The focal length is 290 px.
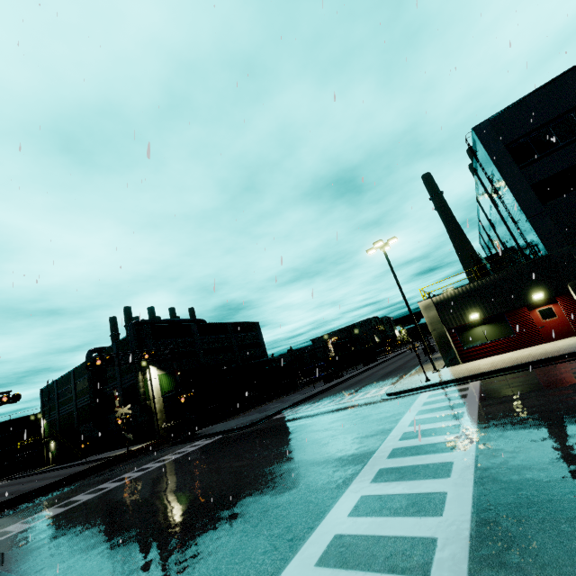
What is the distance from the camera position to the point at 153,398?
36.4m

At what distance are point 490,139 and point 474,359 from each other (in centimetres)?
1498

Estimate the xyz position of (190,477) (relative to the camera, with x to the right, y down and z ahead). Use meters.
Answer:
(-4.48, 8.70, 13.23)

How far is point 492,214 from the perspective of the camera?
30.4m

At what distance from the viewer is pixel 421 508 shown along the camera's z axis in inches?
212

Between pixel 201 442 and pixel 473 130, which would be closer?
pixel 473 130

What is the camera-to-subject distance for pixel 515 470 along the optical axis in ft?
18.6

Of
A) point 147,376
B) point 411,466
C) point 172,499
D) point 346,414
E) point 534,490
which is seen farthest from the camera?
point 147,376

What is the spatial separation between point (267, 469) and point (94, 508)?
8983 millimetres

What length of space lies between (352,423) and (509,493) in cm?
927

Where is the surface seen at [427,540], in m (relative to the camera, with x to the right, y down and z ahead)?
(2.18, 3.97, 4.52)

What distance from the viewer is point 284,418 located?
22.1 metres

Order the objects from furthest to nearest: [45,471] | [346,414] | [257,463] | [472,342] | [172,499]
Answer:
[45,471]
[472,342]
[346,414]
[257,463]
[172,499]

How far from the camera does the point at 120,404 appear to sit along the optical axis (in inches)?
1652

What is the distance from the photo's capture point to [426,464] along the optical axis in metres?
7.10

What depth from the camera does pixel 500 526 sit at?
14.2ft

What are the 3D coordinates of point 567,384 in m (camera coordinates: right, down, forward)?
(9.40, 3.25, 9.69)

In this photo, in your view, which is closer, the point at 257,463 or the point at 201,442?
the point at 257,463

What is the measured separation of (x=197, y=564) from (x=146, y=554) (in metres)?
2.14

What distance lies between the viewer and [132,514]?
10.5 meters

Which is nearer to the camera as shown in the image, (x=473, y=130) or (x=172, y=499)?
(x=172, y=499)

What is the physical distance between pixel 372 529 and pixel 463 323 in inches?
718

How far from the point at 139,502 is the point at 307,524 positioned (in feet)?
30.5
